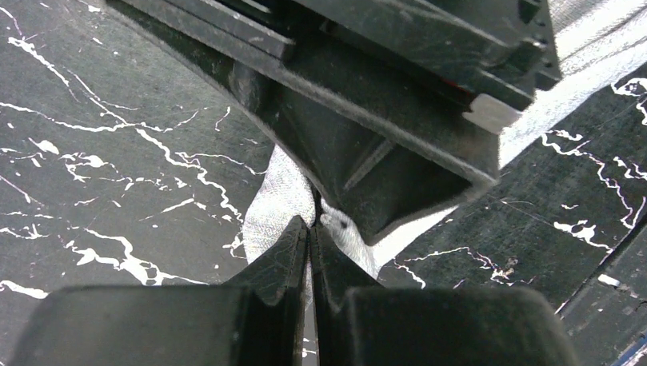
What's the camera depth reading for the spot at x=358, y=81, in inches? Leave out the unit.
2.9

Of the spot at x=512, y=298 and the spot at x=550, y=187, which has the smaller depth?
spot at x=512, y=298

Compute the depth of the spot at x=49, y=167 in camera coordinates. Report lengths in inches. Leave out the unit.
6.5

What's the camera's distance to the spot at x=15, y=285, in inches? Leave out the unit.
7.4

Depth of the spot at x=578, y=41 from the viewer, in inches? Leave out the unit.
6.2

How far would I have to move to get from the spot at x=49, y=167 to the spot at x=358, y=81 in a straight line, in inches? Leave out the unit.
6.7

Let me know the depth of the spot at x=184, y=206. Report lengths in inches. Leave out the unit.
7.0

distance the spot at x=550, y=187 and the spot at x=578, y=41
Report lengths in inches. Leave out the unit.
2.9

